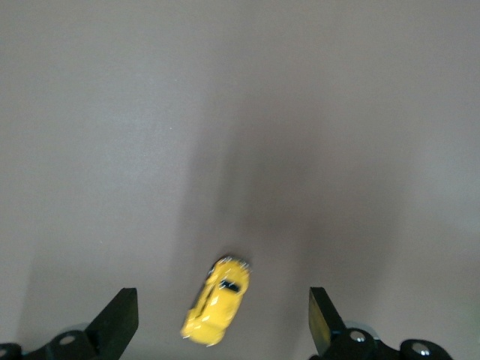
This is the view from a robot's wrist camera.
gripper to the car move?? left right up down fwd back
(in m) A rough figure will do. Reply in plain English. To get to the car: 0.02 meters to the left, 0.08 meters down and 0.15 meters forward.
